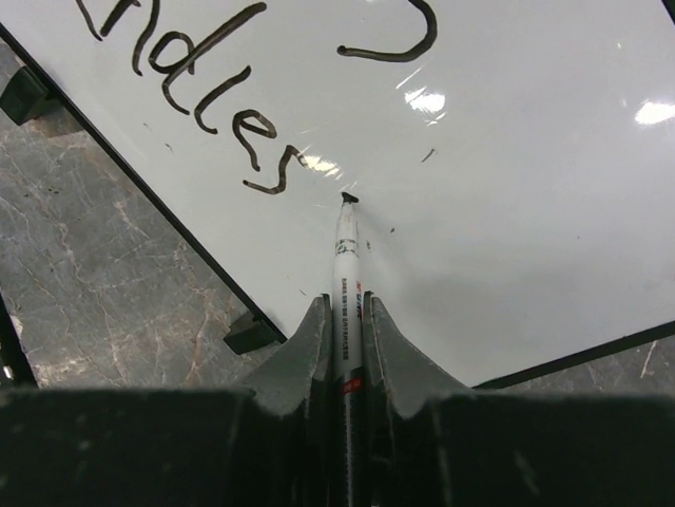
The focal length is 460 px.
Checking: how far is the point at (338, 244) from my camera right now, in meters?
0.168 meters
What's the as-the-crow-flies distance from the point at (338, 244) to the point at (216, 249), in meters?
0.085 meters
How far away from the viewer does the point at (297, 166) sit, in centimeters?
18.8 centimeters
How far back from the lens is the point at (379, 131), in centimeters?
16.8 centimeters
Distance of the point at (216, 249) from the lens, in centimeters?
22.8 centimeters
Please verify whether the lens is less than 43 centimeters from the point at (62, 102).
yes
